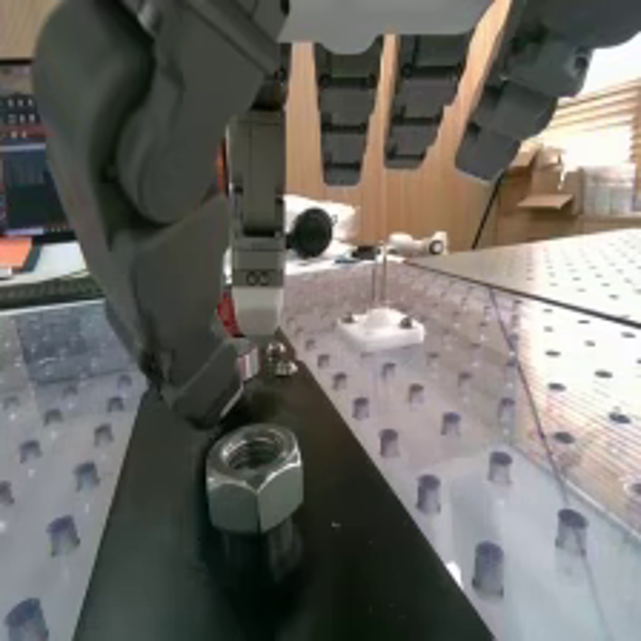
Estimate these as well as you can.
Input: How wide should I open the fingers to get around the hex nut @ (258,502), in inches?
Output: 0.7in.
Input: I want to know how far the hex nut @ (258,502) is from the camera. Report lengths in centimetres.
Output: 7.2cm.
